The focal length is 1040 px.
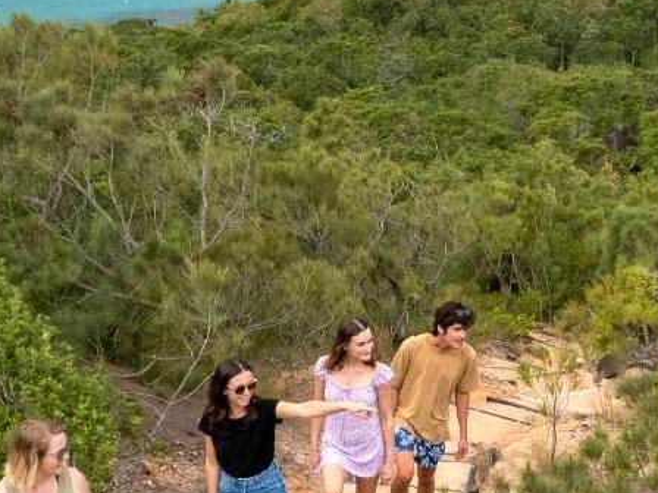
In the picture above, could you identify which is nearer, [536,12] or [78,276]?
[78,276]

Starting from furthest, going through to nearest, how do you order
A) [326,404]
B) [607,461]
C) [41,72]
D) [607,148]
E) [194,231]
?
[607,148], [41,72], [194,231], [607,461], [326,404]

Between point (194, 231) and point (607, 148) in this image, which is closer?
point (194, 231)

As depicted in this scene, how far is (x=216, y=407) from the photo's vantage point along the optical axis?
4.70 m

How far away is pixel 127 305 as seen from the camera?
32.5ft

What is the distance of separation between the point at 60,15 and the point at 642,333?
50634 mm

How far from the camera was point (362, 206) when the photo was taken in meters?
11.2

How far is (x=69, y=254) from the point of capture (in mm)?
10015

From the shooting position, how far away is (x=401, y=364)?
18.3 ft

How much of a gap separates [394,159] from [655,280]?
12.3m

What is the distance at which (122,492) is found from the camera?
7.24 meters

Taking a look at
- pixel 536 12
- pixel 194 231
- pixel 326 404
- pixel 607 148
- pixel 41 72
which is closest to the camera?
pixel 326 404

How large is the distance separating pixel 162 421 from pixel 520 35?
1336 inches

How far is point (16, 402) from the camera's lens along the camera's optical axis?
5.68 meters

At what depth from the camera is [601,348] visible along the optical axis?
36.9ft

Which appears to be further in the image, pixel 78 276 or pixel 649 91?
pixel 649 91

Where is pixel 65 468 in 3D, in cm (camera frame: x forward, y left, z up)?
(404, 103, -87)

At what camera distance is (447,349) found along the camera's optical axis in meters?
5.44

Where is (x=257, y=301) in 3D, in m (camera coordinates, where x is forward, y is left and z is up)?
(9.06, 0.62, -0.48)

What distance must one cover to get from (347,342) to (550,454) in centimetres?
303

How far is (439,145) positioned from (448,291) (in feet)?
53.7

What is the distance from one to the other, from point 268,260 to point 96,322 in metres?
1.79

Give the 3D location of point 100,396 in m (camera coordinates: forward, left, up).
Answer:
(6.23, 1.37, -0.91)
